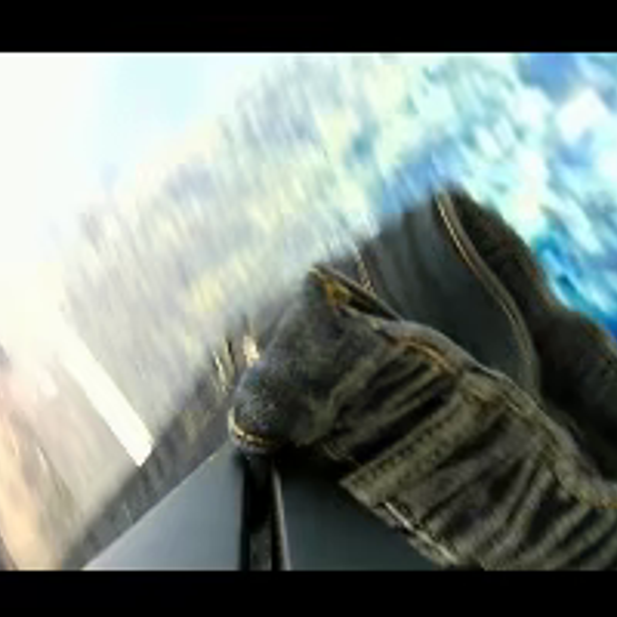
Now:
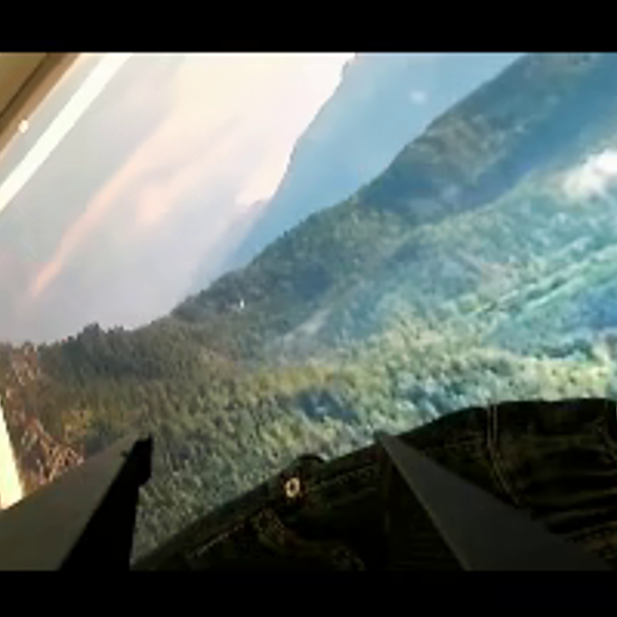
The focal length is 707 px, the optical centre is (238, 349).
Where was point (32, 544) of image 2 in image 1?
on the gripper
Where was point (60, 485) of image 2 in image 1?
on the gripper
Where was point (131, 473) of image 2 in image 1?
on the gripper
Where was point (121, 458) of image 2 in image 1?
on the gripper
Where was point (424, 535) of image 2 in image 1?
on the gripper
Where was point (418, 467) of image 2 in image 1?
on the gripper
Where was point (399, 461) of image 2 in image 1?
on the gripper
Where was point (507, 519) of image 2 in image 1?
on the gripper
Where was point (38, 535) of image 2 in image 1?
on the gripper
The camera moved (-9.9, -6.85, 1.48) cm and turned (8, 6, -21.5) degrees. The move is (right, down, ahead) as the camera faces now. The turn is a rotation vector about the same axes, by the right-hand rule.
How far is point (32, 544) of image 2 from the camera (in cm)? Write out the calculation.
Same point in image 1: it moves with the camera, so can't triangulate
Estimated depth ≈ 10.6 cm
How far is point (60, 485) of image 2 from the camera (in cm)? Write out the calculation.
Same point in image 1: it moves with the camera, so can't triangulate
Estimated depth ≈ 12.7 cm
